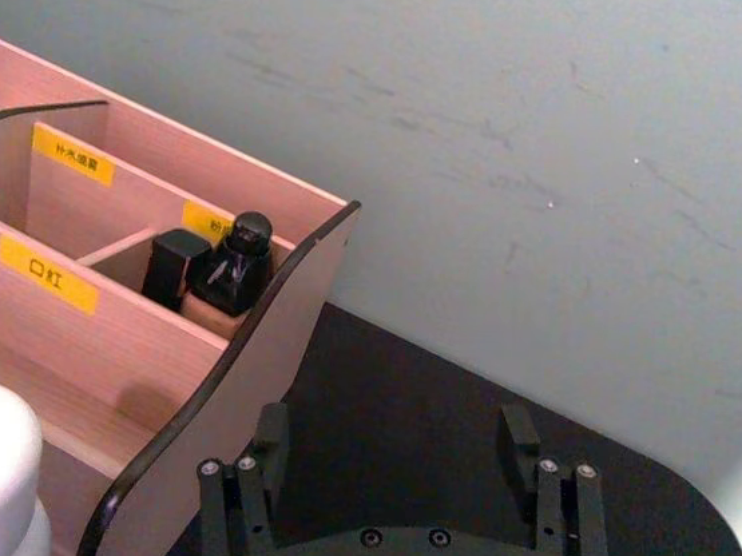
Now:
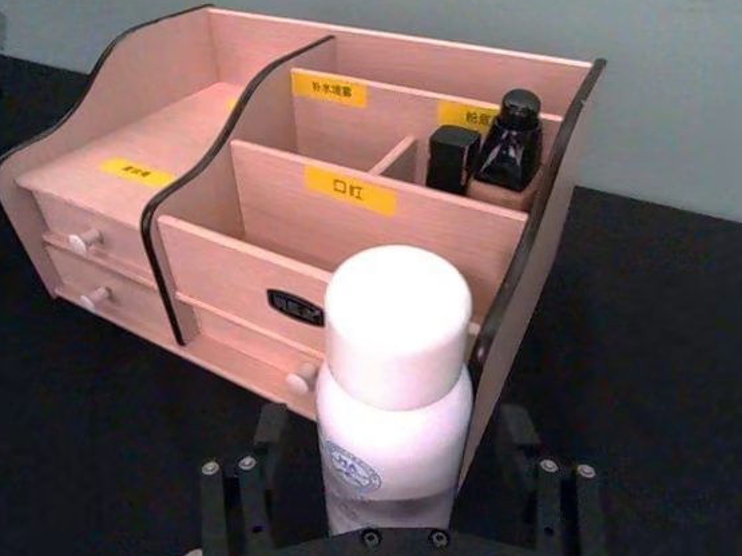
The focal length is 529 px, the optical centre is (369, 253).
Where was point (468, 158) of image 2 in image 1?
[190, 269]
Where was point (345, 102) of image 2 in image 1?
[89, 174]
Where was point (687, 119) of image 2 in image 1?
[440, 270]
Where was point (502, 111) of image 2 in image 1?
[232, 231]
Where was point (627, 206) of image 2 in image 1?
[380, 338]
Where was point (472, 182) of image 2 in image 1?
[188, 295]
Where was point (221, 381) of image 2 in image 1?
out of view
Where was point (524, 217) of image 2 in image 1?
[224, 346]
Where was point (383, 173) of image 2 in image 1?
[94, 264]
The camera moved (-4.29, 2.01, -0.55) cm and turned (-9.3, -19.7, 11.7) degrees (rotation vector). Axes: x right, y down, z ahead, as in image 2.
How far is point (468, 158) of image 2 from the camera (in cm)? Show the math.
Match in image 1: (190, 269)
Lens distortion: small
Corrected for the turn = (190, 269) rotated by (9.3, 19.7, -11.7) degrees = (375, 200)
Shift in x = 375 - 468 = -93 px
Pixels from centre = 375 - 369 = 6 px
Depth = (focal length · move right - pixels from centre · move ahead) / shift = (529 · (-4.29) - 6 · (-0.55)) / (-93) = (-2269.41 - (-3.3)) / (-93) = -2266.11 / (-93) = 24.4 cm
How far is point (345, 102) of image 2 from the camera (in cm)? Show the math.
Match in image 1: (89, 174)
Lens distortion: small
Corrected for the turn = (89, 174) rotated by (9.3, 19.7, -11.7) degrees = (270, 134)
Shift in x = 270 - 345 = -75 px
Pixels from centre = 270 - 369 = -99 px
Depth = (focal length · move right - pixels from centre · move ahead) / shift = (529 · (-4.29) - (-99) · (-0.55)) / (-75) = (-2269.41 - 54.45) / (-75) = -2323.86 / (-75) = 31.0 cm
